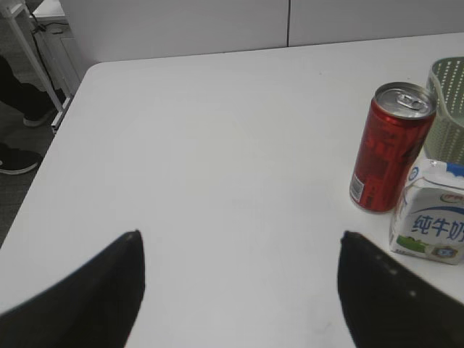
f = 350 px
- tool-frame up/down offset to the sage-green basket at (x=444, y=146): down by 2.1 in
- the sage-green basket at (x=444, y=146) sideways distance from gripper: right by 9.2 in
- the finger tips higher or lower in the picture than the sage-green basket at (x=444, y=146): lower
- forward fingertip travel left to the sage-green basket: 11.4 in
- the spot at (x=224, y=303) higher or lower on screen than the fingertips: lower
